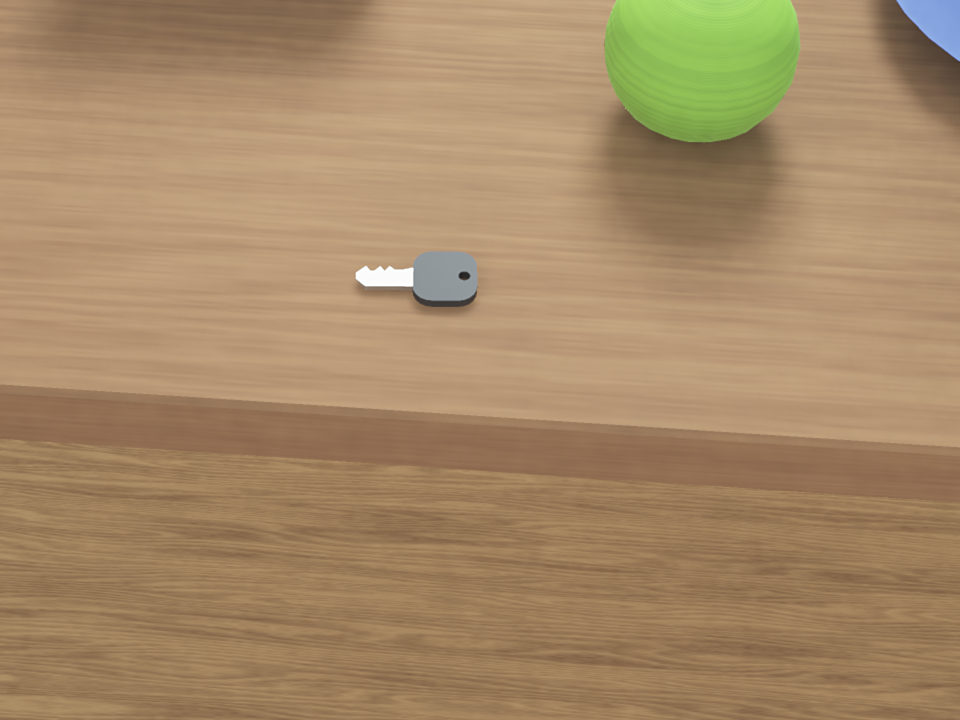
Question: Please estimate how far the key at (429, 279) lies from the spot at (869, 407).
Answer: Around 14.8cm

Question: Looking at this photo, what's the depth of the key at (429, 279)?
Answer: Around 50.1cm

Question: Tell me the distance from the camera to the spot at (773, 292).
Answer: Around 50.6cm

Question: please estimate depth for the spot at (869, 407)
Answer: Around 47.8cm

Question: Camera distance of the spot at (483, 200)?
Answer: Around 52.8cm

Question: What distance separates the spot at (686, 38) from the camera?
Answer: Around 50.1cm

